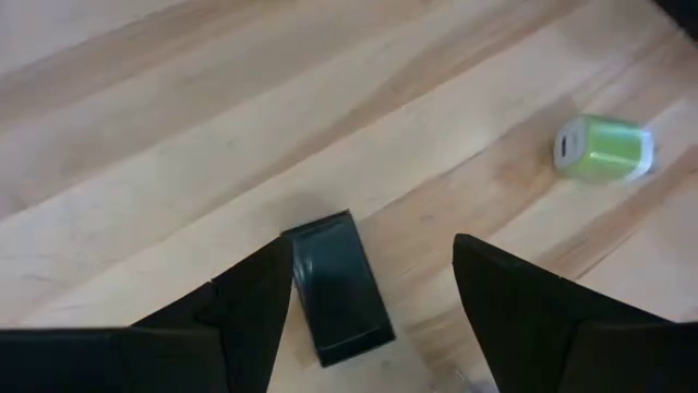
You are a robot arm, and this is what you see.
(1) If the rounded green block at 603,147 started tipping sideways toward the glossy black rectangular block at 335,286, which side of the rounded green block at 603,147, right or left as the camera sees it, would need a brace?
Solution: Left
(2) If the image were flipped only top to bottom, which side of the glossy black rectangular block at 335,286 would the rounded green block at 603,147 be on, left or right?
Solution: Right
(3) Does a band rising from the image's bottom edge touch the rounded green block at 603,147 before it touches the glossy black rectangular block at 335,286?
Solution: No
